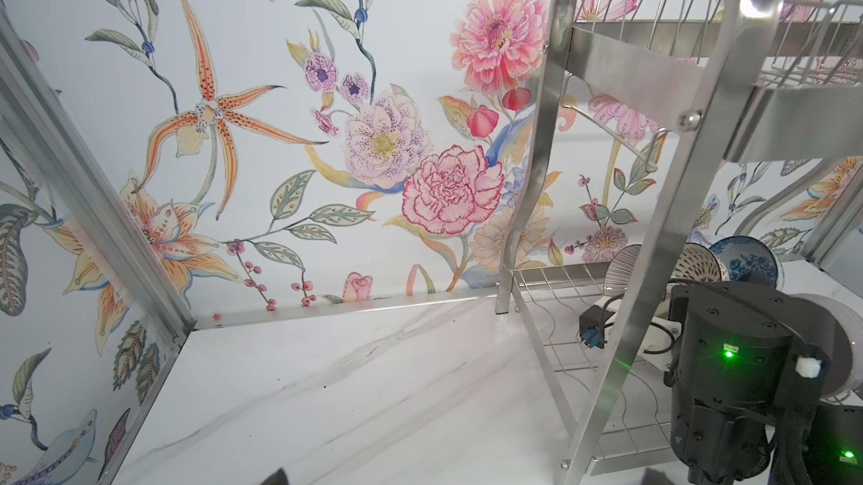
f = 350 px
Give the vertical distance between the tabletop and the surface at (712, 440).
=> 17.2 cm
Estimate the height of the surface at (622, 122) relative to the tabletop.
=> 23.9 cm
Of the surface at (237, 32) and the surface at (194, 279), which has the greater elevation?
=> The surface at (237, 32)
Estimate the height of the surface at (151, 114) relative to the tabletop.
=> 26.9 cm
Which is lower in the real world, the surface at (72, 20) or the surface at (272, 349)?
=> The surface at (272, 349)
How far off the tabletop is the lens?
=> 39.2 cm
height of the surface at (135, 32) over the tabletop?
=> 34.2 cm
